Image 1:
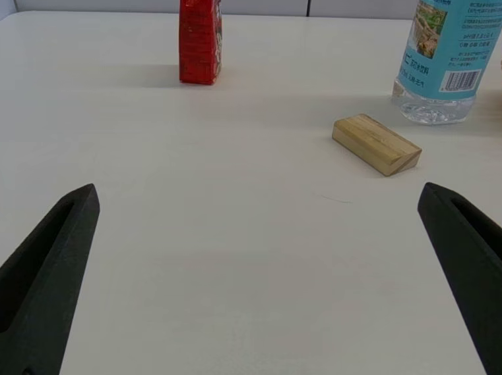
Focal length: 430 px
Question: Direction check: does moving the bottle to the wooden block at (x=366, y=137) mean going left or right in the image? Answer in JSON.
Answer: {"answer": "left"}

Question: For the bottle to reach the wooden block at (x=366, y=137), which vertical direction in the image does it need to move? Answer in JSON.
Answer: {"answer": "down"}

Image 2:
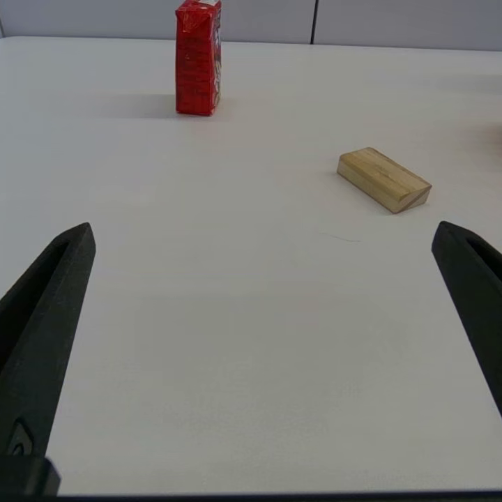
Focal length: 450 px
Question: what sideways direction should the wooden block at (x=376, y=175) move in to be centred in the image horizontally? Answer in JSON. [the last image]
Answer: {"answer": "left"}

